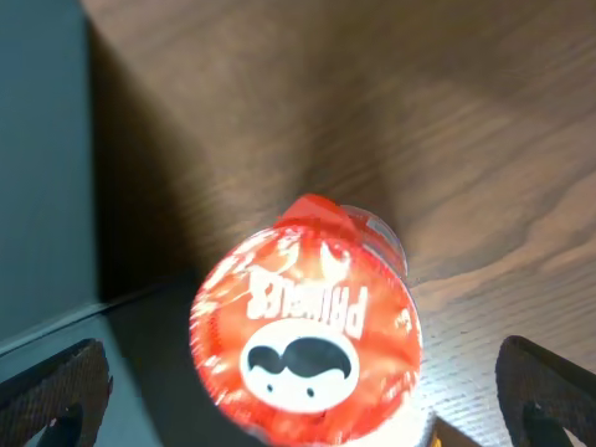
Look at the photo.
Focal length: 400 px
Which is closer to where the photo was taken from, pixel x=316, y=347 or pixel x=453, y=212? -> Of pixel x=453, y=212 and pixel x=316, y=347, the one nearer the lens is pixel x=316, y=347.
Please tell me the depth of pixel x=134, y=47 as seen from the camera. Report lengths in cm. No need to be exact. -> From where the picture was taken, pixel x=134, y=47 is about 23cm away.
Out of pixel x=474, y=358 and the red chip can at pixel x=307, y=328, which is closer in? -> Of pixel x=474, y=358 and the red chip can at pixel x=307, y=328, the shallower in depth is the red chip can at pixel x=307, y=328.
